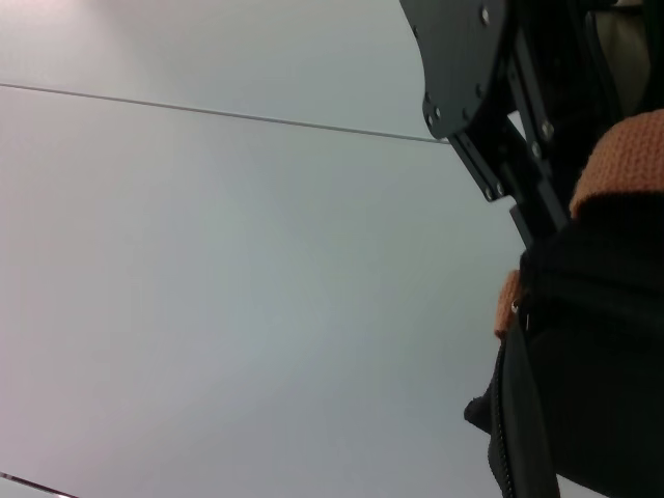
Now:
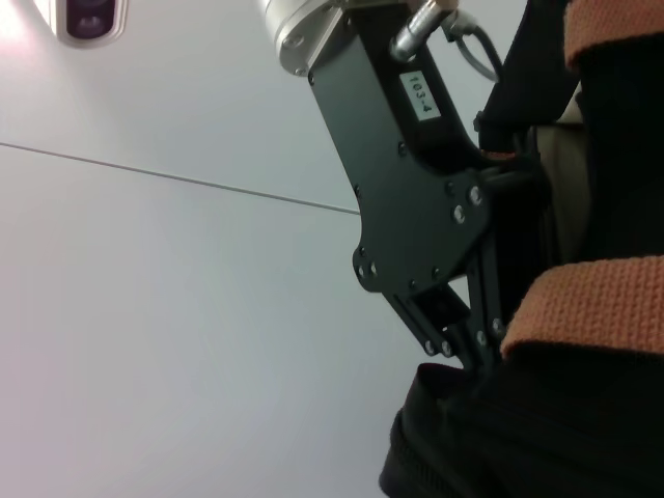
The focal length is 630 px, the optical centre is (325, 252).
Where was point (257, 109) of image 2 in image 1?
[290, 40]
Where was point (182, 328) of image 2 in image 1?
[228, 263]
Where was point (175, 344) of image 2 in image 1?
[224, 279]
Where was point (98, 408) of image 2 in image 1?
[154, 342]
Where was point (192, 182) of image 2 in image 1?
[229, 118]
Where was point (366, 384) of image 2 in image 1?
[414, 309]
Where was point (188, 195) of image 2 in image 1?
[226, 132]
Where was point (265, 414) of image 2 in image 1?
[315, 342]
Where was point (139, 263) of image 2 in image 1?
[183, 202]
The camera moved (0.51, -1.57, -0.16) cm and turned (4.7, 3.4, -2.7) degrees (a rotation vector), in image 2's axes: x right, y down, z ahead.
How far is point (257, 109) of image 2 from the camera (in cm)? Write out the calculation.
Same point in image 1: (290, 40)
Lens distortion: small
Corrected for the turn = (290, 40) rotated by (-4.7, -3.4, 2.7) degrees = (262, 93)
Parallax in y = 93 - 109 = -16 px
Pixels from centre = 93 - 252 = -159 px
Depth = (focal length * move down - pixels from centre * move ahead) / parallax = (630 * (-1.57) - (-159) * (-0.16)) / (-16) = (-989.1 - 25.44) / (-16) = -1014.54 / (-16) = 63.4 cm
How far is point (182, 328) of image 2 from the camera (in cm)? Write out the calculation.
Same point in image 1: (228, 263)
Lens distortion: small
Corrected for the turn = (228, 263) rotated by (-4.7, -3.4, 2.7) degrees = (187, 310)
Parallax in y = 310 - 328 = -18 px
Pixels from centre = 310 - 252 = 58 px
Depth = (focal length * move down - pixels from centre * move ahead) / parallax = (630 * (-1.57) - 58 * (-0.16)) / (-18) = (-989.1 - (-9.28)) / (-18) = -979.82 / (-18) = 54.4 cm
